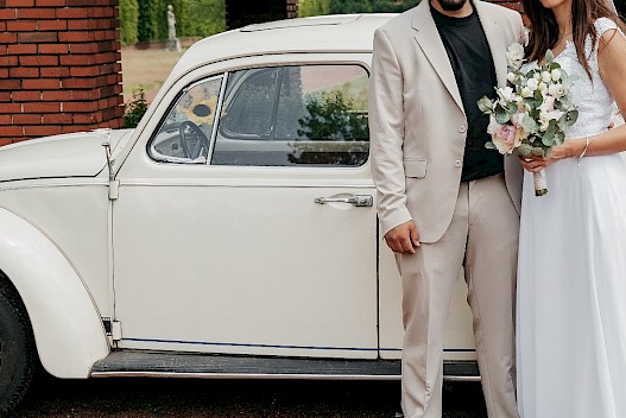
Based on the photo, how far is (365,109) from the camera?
17.0ft

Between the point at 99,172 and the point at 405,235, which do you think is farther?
the point at 99,172

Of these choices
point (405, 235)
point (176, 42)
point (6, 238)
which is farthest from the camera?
point (176, 42)

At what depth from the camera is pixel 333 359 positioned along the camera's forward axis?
516cm

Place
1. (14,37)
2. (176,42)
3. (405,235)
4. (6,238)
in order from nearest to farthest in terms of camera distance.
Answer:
1. (405,235)
2. (6,238)
3. (14,37)
4. (176,42)

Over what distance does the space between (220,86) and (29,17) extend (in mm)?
3250

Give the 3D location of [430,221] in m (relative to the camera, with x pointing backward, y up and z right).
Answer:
(-4.56, -0.05, 0.47)

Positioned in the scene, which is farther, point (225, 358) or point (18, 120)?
point (18, 120)

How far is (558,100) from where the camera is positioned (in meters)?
4.24

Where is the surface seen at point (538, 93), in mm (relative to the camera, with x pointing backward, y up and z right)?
(-4186, 429, 836)

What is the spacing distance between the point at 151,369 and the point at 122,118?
3.84m

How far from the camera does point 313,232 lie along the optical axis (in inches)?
199

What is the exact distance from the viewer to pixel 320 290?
5094 millimetres

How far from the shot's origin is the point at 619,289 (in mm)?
4386

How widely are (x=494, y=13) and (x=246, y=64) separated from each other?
1.20 metres

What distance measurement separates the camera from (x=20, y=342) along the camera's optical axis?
209 inches

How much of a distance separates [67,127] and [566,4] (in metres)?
4.51

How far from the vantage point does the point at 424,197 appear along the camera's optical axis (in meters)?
4.56

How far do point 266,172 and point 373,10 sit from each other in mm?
55808

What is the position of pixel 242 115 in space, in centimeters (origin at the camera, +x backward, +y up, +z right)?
(-523, 43, -32)

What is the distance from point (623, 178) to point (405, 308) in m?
1.03

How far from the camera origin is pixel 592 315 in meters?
4.40

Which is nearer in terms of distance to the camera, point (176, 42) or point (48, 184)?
point (48, 184)
